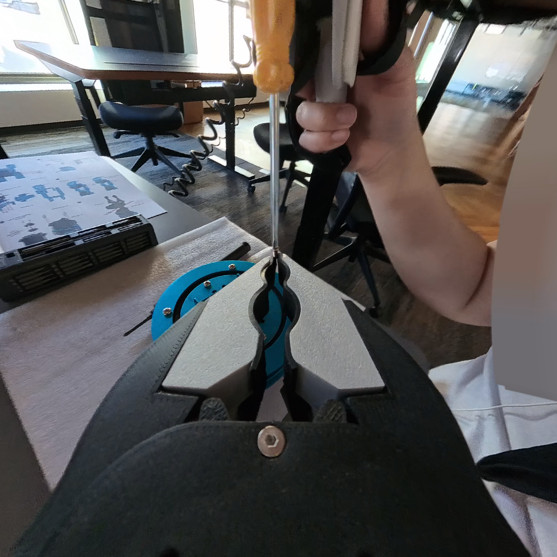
[INFO] spatial distance the tabletop at pixel (168, 199) to the spot at (157, 250): 0.161m.
[INFO] the black bit case at pixel (75, 250) camera range: 0.274m.
[INFO] the pale foam mat at pixel (78, 337) camera range: 0.235m.
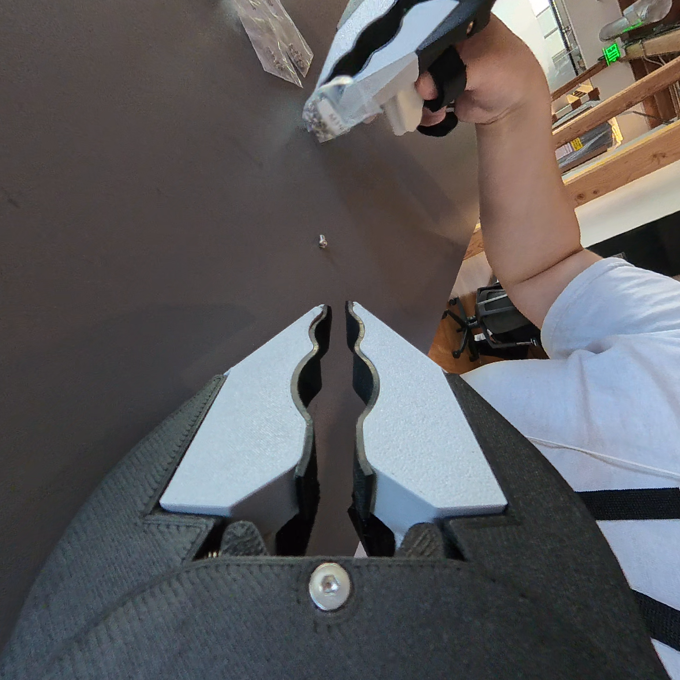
[INFO] spatial distance the single loose screw at pixel (322, 241) to the bag at pixel (326, 115): 0.075m.
[INFO] the bag at pixel (326, 115) camera range: 0.207m.
[INFO] the table at pixel (78, 190) camera range: 0.112m.
